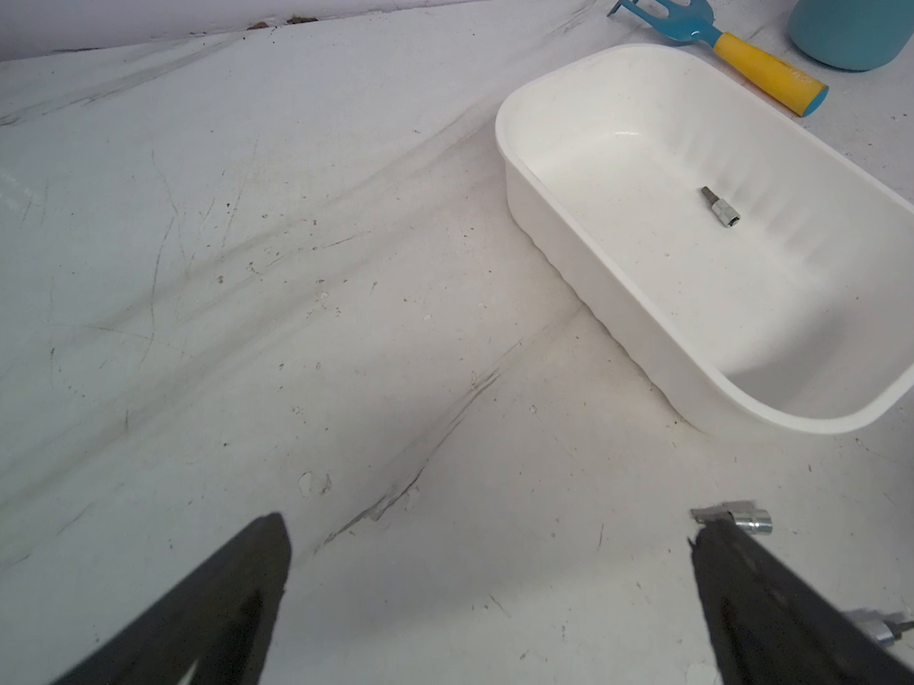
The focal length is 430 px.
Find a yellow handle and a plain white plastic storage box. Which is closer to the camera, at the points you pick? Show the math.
Yellow handle: pixel (782, 80), depth ≈ 36.1 cm
Plain white plastic storage box: pixel (786, 318), depth ≈ 26.6 cm
Depths: 26.6 < 36.1
Closer to the camera: plain white plastic storage box
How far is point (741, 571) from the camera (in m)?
0.081
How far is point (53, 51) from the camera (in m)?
0.401
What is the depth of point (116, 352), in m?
0.251
